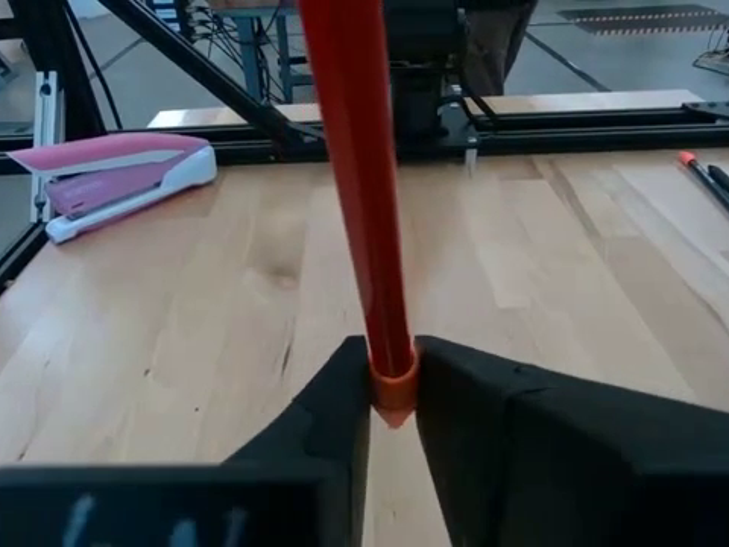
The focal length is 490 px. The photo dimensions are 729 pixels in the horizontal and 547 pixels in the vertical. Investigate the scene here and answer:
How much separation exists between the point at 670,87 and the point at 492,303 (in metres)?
3.500

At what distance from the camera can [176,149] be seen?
471 mm

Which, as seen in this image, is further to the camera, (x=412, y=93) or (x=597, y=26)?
(x=597, y=26)

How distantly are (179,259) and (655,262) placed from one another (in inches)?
14.81

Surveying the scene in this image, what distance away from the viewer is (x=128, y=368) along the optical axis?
0.313 m

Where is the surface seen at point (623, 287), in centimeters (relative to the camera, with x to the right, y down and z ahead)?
(18.8, 1.0, 36.6)

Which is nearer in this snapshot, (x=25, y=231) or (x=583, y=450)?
(x=583, y=450)

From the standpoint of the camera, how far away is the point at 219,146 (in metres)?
0.541

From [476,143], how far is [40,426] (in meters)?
0.447

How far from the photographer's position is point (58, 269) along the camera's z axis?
1.309 ft

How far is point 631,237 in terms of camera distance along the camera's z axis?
0.416 metres

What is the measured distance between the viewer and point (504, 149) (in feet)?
1.778

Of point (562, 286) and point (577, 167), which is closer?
point (562, 286)

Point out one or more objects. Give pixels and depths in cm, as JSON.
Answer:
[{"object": "pink stapler", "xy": [119, 170], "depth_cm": 44.1}]

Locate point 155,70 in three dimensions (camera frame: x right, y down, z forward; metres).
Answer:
(-1.354, -1.315, 3.190)

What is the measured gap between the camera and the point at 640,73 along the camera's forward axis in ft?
10.867

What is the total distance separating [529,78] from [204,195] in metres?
3.291

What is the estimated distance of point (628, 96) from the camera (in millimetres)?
668
